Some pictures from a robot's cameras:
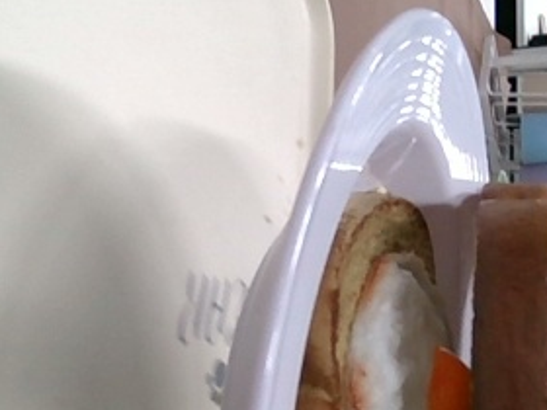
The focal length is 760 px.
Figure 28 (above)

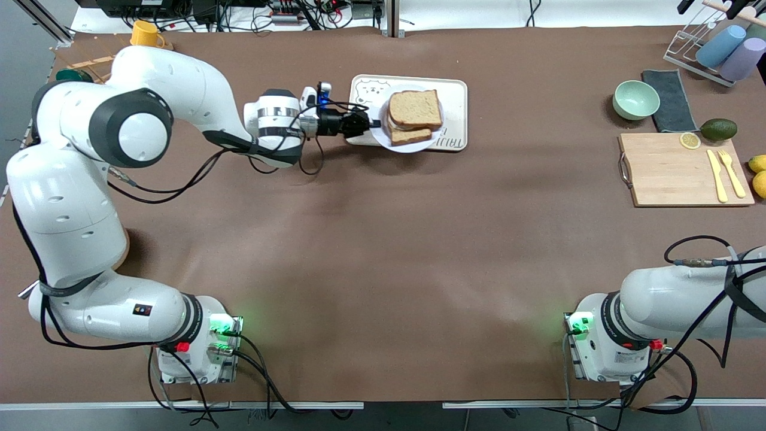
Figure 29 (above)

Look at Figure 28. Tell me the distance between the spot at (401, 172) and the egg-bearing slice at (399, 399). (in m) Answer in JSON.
{"answer_m": 0.074}
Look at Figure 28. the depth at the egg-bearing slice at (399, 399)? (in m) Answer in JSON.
{"answer_m": 0.185}
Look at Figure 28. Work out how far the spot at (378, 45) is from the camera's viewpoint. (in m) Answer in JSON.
{"answer_m": 0.160}
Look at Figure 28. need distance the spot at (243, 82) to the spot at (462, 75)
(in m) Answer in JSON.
{"answer_m": 0.164}
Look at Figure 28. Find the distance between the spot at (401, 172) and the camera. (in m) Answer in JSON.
{"answer_m": 0.230}
